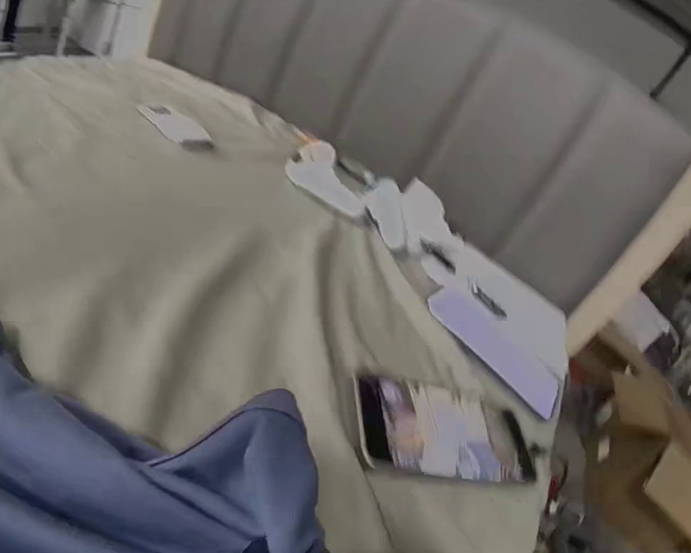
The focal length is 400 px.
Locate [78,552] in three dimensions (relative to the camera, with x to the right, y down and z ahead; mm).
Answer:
(-85, 86, 88)

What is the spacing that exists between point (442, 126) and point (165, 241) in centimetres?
44.9

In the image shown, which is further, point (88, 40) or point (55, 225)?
point (88, 40)

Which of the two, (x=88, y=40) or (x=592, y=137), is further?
(x=88, y=40)

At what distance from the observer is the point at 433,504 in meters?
0.198

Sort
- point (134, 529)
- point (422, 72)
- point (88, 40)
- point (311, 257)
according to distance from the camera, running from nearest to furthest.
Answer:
1. point (134, 529)
2. point (311, 257)
3. point (422, 72)
4. point (88, 40)

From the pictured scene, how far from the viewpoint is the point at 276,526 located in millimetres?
93

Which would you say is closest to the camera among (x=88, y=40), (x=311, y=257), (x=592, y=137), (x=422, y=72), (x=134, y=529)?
(x=134, y=529)

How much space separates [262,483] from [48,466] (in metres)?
0.078

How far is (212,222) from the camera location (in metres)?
0.322

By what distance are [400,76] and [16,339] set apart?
1.954ft

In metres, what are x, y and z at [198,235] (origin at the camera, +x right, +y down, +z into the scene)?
(-0.110, -0.034, 0.295)

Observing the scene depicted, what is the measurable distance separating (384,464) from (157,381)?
0.413 ft

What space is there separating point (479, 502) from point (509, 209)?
44.0 centimetres

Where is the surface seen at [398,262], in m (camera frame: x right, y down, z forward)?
(0.055, -0.015, 0.430)

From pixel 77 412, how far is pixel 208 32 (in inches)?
32.50

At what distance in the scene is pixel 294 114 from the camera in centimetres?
68.4

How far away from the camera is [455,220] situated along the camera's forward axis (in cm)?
59.6

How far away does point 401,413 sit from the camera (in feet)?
0.774

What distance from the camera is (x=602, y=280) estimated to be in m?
0.508

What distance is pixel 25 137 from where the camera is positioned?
314 millimetres

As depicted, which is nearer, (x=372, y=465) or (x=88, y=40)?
(x=372, y=465)

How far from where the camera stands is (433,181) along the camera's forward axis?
0.600 metres
